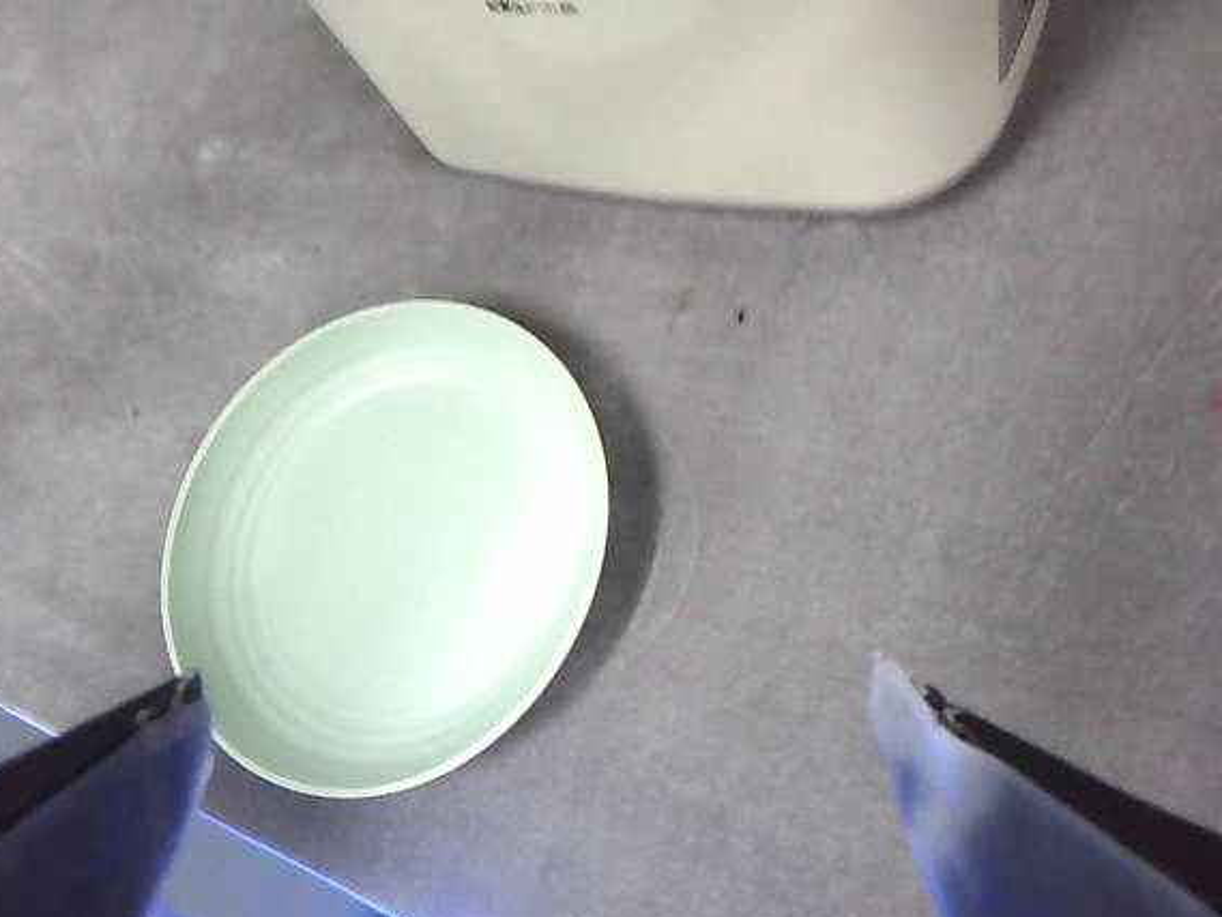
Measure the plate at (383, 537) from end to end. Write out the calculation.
Physical size ~ 19.6 cm
Edge pixels: (269, 780), (500, 317)
Size in pixels = sqrt((500 - 269)**2 + (780 - 317)**2) = 517 px
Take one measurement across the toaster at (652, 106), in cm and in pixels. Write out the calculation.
Physical size ~ 23.0 cm
Edge pixels: (391, 106), (1012, 106)
Size in pixels = 1012 - 391 = 621 px
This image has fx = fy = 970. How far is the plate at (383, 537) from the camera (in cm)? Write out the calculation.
Depth = focal length * physical size / size in pixels = 970 * 19.6 / 517 = 36.8 cm
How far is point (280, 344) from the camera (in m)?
0.457
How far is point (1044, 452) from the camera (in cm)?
31.3
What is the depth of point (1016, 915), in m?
0.102
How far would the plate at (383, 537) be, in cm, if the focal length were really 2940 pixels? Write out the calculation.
Depth = focal length * physical size / size in pixels = 2940 * 19.6 / 517 = 111.5 cm
